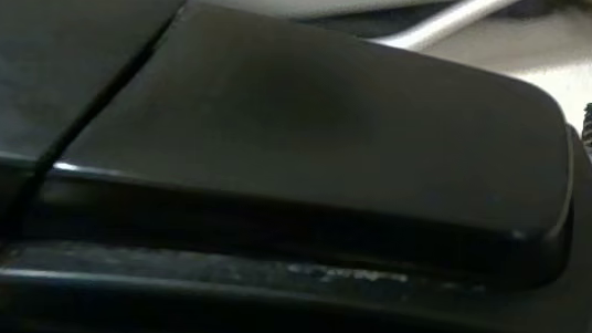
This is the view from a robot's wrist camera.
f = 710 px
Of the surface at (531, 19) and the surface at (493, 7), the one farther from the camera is the surface at (531, 19).
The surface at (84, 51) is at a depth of 76 millimetres.
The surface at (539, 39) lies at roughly 434 millimetres from the camera.
